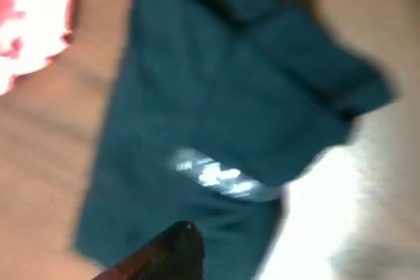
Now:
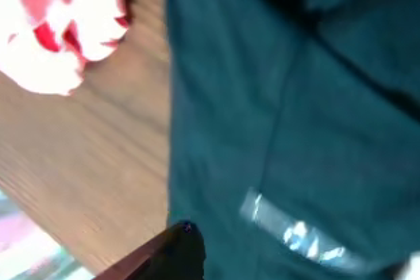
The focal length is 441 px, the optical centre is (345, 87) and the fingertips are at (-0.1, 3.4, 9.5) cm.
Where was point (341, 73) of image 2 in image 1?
[258, 56]
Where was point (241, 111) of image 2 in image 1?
[183, 85]
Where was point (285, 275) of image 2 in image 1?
[201, 212]
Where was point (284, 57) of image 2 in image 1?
[222, 45]
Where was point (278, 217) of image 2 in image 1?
[202, 162]
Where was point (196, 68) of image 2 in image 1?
[150, 58]
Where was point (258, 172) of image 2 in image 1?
[190, 129]
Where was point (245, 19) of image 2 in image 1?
[197, 21]
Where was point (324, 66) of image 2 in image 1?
[248, 52]
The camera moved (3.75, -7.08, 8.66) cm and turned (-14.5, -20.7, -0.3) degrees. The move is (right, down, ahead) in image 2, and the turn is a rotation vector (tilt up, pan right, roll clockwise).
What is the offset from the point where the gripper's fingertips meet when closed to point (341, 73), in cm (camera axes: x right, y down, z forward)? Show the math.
Match in image 1: (258, 56)
Lens distortion: small
Corrected for the turn = (258, 56) rotated by (14.5, 20.7, 0.3) degrees = (420, -62)
Shift in y = -62 - 73 = -135 px
Pixels from centre = -62 - 87 = -149 px
Depth = (focal length · move down - pixels from centre · move ahead) / shift = (441 · (-7.08) - (-149) · 8.66) / (-135) = (-3122.28 - (-1290.34)) / (-135) = -1831.94 / (-135) = 13.6 cm
Right of the camera = (x - centre x) · depth / focal length = (341 - 345) · 13.6 / 441 = -0.1 cm
Down from the camera = (y - centre y) · depth / focal length = (73 - 87) · 13.6 / 441 = -0.4 cm
Offset = (right, down, depth) - fingertips = (-0.1, -0.4, 13.6) - (-0.1, 3.4, 9.5) = (0.0, -3.8, 4.1) cm
Would the fingertips close on that exact spot? no
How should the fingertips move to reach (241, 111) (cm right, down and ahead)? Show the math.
Match in image 1: (183, 85)
Lens distortion: small
Corrected for the turn = (183, 85) rotated by (14.5, 20.7, 0.3) degrees = (348, -27)
Shift in y = -27 - 111 = -138 px
Pixels from centre = -27 - 87 = -114 px
Depth = (focal length · move down - pixels from centre · move ahead) / shift = (441 · (-7.08) - (-114) · 8.66) / (-138) = (-3122.28 - (-987.24)) / (-138) = -2135.04 / (-138) = 15.5 cm
Right of the camera = (x - centre x) · depth / focal length = (241 - 345) · 15.5 / 441 = -3.7 cm
Down from the camera = (y - centre y) · depth / focal length = (111 - 87) · 15.5 / 441 = 0.8 cm
Offset = (right, down, depth) - fingertips = (-3.7, 0.8, 15.5) - (-0.1, 3.4, 9.5) = (-3.6, -2.6, 6.0) cm
Would the fingertips close on that exact spot? no
